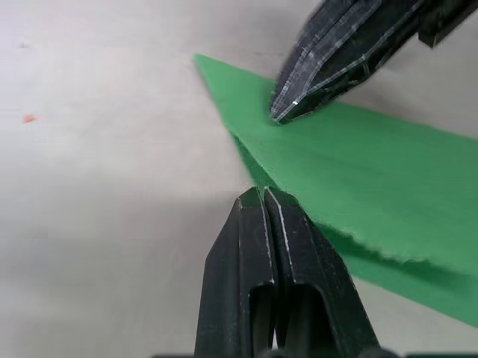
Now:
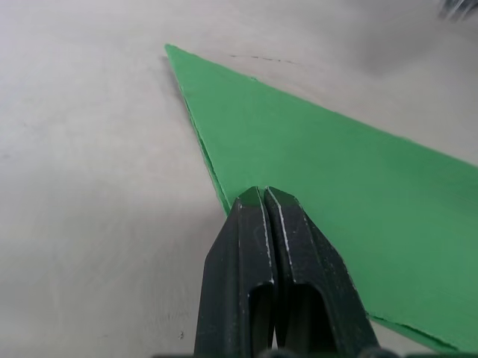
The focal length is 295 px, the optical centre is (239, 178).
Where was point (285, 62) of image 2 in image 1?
hidden
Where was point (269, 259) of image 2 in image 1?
on the gripper
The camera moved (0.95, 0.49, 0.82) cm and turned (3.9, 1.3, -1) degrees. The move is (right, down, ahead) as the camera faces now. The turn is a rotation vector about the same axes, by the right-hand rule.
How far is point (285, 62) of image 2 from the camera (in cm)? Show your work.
In image 1: hidden, so can't triangulate
Depth by eye ≈ 15.3 cm
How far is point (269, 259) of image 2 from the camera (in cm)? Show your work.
In image 1: it moves with the camera, so can't triangulate
Depth by eye ≈ 6.1 cm
